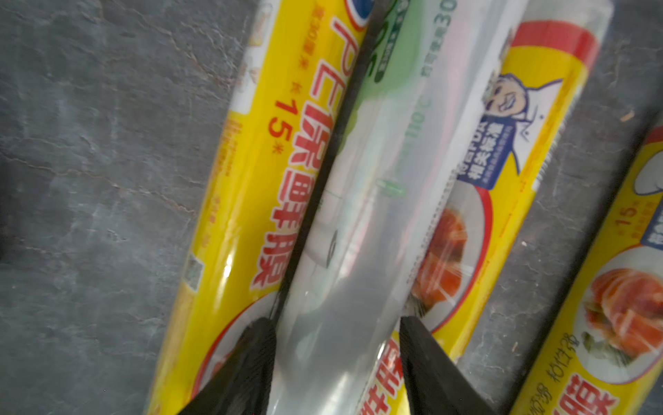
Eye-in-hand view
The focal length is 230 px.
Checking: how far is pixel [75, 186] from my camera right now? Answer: 4.2 in.
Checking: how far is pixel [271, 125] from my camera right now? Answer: 3.0 in.
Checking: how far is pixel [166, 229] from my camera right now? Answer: 4.5 in.
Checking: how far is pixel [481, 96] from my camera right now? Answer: 3.1 in.
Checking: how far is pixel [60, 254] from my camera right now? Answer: 4.3 in.
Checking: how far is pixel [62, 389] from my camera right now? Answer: 4.7 in.
